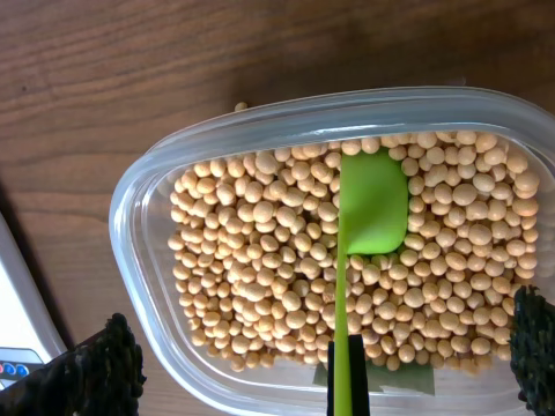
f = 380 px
Taking max over x of the image's centre point and the scale seen at x=2, y=339, which would be picked, the object or the centre? Answer: The centre.
Scanning sideways across the image, starting from which edge, left or right, would the green spoon seen at x=372, y=227 turn up later? Answer: Left.
